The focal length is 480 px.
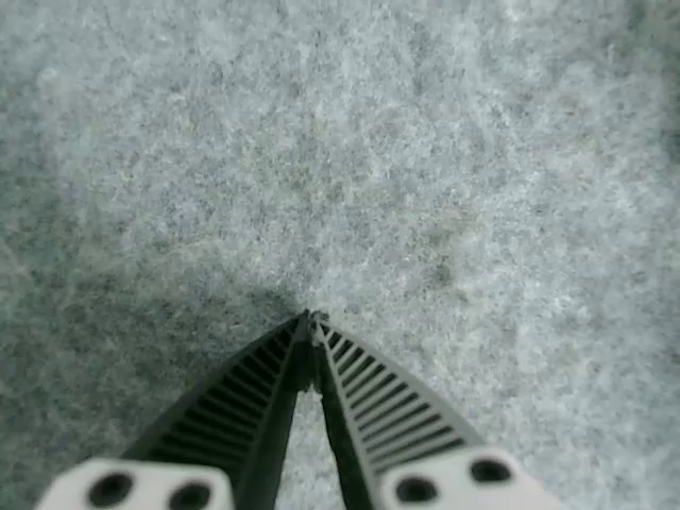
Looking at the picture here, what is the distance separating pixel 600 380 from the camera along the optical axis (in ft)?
0.436

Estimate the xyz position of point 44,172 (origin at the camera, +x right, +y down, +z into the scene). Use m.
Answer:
(-0.084, -0.023, 0.136)

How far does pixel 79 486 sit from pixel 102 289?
7.5 cm

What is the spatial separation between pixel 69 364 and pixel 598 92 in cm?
16.8

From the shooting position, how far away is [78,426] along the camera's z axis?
13.1 centimetres

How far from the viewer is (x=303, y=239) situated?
0.135 meters

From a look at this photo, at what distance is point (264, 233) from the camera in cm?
13.5

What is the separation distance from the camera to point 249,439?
88mm

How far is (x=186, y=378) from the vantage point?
0.435 ft

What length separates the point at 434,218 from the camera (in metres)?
0.136

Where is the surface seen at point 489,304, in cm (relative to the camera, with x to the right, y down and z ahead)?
(4.2, 1.4, 13.4)

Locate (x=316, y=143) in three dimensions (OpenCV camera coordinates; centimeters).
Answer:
(-0.7, -3.2, 13.7)

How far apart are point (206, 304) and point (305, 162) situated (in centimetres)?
4.9

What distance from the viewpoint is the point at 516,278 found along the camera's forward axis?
0.135 m

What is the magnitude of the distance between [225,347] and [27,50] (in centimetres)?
10.4

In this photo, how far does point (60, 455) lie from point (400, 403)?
10.0cm

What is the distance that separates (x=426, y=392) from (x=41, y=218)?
115mm

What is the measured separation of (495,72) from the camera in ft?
0.456
